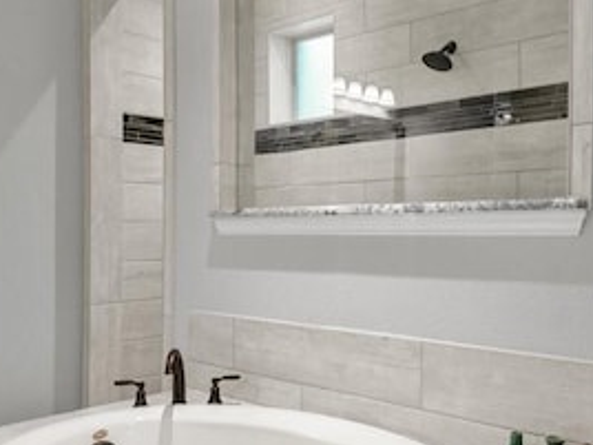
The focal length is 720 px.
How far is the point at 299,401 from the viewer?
219 centimetres

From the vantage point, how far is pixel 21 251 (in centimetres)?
324

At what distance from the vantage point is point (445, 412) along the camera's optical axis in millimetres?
1763

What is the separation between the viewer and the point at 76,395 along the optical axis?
334 cm

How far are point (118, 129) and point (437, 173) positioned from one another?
1.90 m

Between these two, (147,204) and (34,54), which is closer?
(34,54)

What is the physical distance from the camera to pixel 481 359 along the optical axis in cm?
169

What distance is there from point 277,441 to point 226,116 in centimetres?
111

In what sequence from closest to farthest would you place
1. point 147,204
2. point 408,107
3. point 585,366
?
point 585,366 → point 408,107 → point 147,204

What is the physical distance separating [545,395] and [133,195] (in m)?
2.71

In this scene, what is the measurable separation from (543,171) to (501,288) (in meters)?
0.30

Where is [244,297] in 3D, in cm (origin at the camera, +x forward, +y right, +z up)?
(244, -16, -25)

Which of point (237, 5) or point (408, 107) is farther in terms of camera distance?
point (237, 5)

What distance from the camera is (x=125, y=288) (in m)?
3.76

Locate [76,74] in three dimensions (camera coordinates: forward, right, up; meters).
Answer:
(3.37, -0.92, 0.63)

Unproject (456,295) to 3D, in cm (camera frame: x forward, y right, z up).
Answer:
(177, 41, -19)

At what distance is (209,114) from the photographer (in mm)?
2555

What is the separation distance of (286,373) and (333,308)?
277 mm

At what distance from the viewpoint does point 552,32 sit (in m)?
1.62

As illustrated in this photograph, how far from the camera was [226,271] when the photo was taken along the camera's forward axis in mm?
2512

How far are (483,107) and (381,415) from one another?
0.87 metres

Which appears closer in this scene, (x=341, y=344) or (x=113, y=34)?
(x=341, y=344)

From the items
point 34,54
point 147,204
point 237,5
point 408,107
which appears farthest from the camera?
point 147,204
